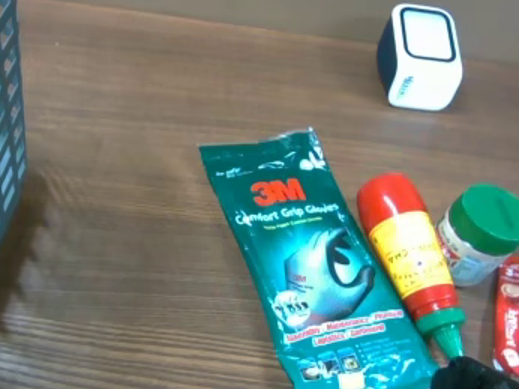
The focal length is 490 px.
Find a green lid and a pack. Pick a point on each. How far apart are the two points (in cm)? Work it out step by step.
Green lid: at (491, 218), depth ≈ 42.6 cm
Pack: at (348, 343), depth ≈ 39.8 cm
Gap across the image ≈ 16.8 cm
Depth gap = 42.6 − 39.8 = 2.8 cm
Total distance = √(gap across the image² + depth gap²) = √(16.8² + 2.8²) = 17.0 cm
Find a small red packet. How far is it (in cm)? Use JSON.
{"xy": [515, 281], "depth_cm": 47.6}
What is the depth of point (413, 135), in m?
0.615
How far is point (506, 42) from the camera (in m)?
0.737
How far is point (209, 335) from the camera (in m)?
0.411
